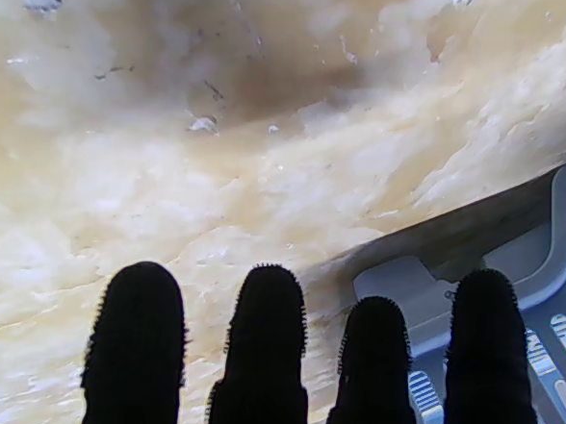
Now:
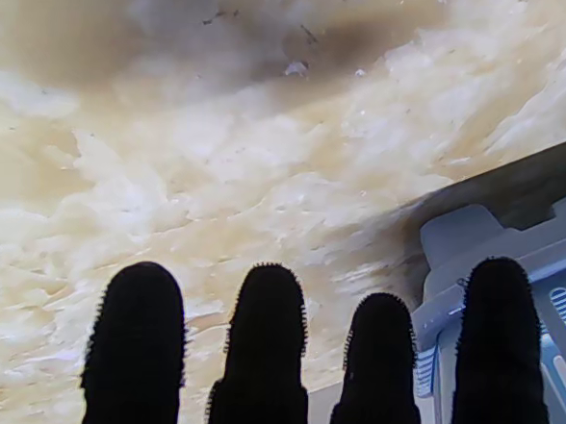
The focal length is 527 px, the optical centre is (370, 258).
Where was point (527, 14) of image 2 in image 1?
[440, 75]
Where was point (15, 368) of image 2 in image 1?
out of view
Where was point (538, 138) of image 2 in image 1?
[466, 192]
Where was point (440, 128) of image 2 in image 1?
[364, 182]
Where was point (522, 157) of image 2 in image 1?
[451, 209]
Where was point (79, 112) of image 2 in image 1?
out of view
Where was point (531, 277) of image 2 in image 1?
hidden
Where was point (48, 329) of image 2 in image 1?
out of view
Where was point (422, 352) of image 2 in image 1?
hidden
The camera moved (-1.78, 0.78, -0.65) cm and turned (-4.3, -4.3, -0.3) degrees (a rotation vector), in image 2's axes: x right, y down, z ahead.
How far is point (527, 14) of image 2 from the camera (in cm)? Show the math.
Same point in image 1: (440, 75)
Lens distortion: small
Without the rotation = (440, 75) rotated by (4.3, 4.3, 0.3) degrees = (485, 27)
Disparity in x = 485 - 527 = -42 px
Pixels from centre = 485 - 370 = 115 px
Depth = (focal length * move right - pixels from centre * move ahead) / disparity = (527 * (-1.78) - 115 * (-0.65)) / (-42) = (-938.06 - (-74.75)) / (-42) = -863.31 / (-42) = 20.6 cm
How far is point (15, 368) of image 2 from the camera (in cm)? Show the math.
Same point in image 1: out of view, so can't triangulate
Depth by eye ≈ 32.8 cm
